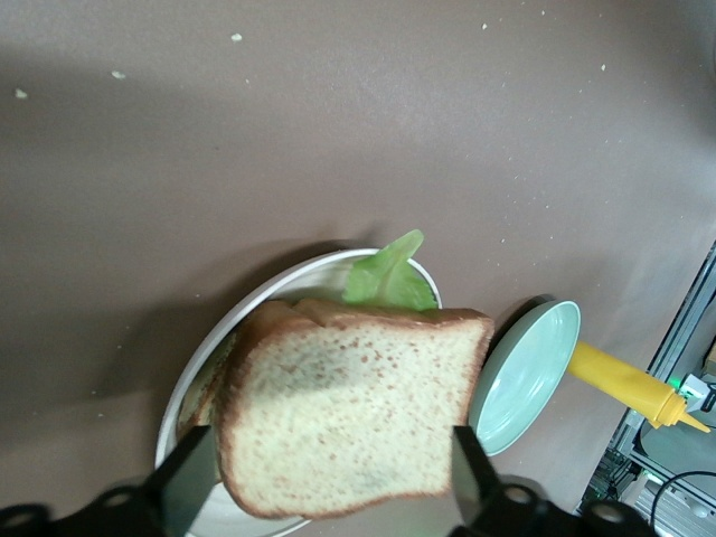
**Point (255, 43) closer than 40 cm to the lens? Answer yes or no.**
Yes

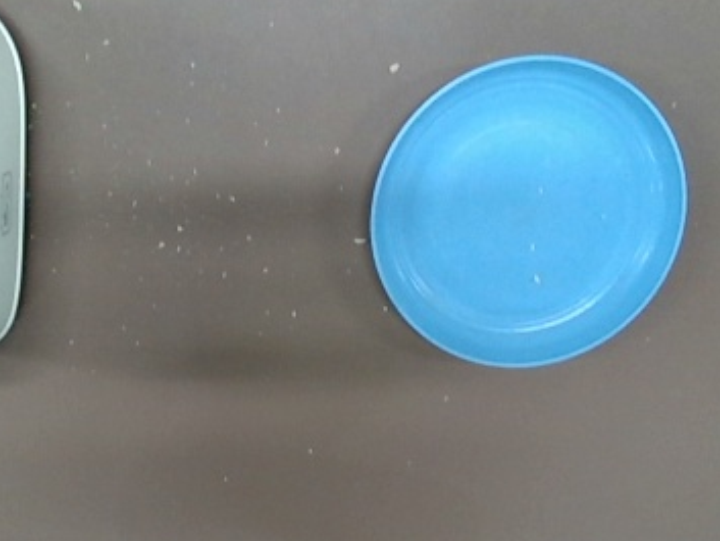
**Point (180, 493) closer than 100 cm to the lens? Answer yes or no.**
Yes

